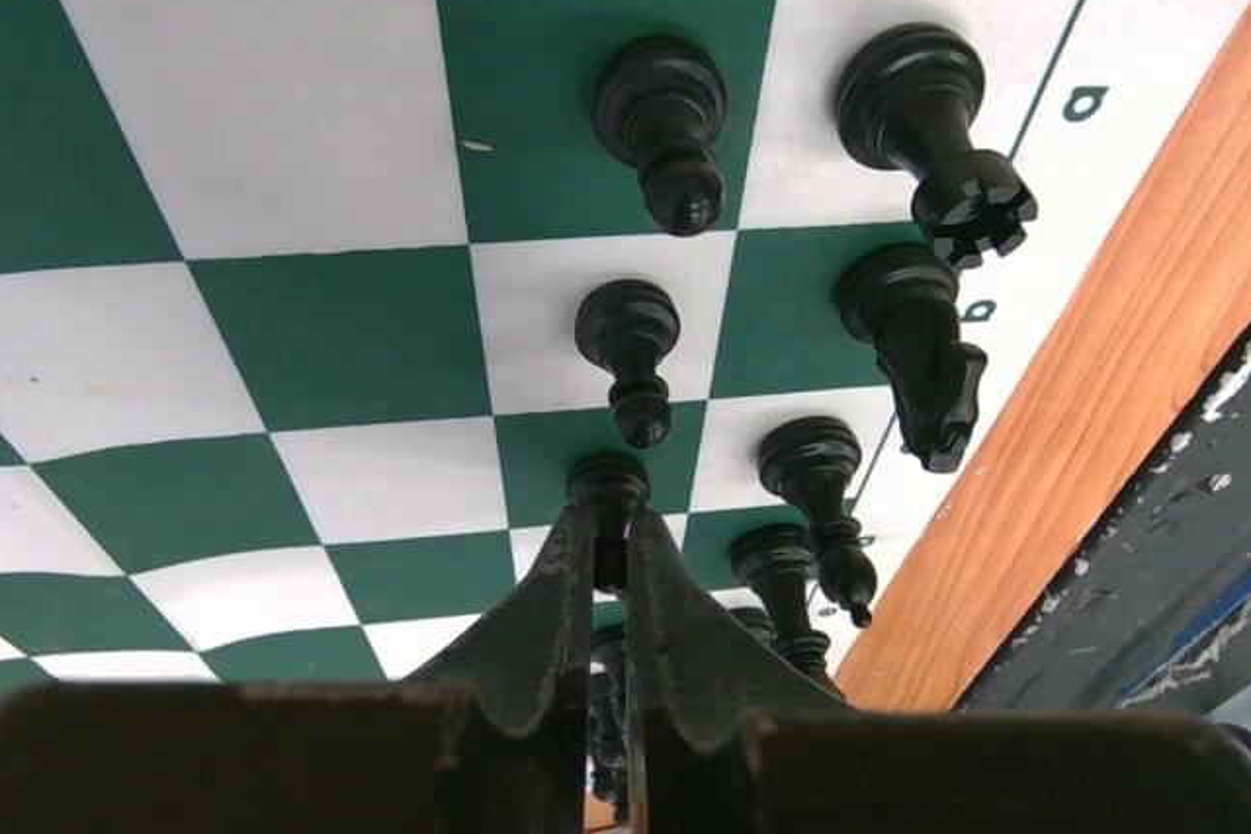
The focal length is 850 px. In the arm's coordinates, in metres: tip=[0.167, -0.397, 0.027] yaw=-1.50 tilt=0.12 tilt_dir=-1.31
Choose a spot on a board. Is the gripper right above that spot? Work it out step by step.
Board: pixel (212, 211)
Where the gripper would land: (606, 466)
Gap right in the picture ≈ -0.050 m
Gap up in the picture ≈ 0.062 m
Picture right, in the arm's axes = (cos(yaw), sin(yaw)) = (cos(-1.50), sin(-1.50)) = (0.071, -0.997)
Picture up, in the arm's axes = (-sin(yaw), cos(yaw)) = (0.997, 0.071)
Move = gap right × picture right + gap up × picture up = -0.050 × (0.071, -0.997) + 0.062 × (0.997, 0.071) = (0.058, 0.054) m
New position = tip + move = (0.167, -0.397) + (0.058, 0.054) = (0.225, -0.343) m
Distance to move = √(0.058² + 0.054²) = 0.079 m
Lined up (within 0.02 m)? 0.079 ≥ 0.02, so no
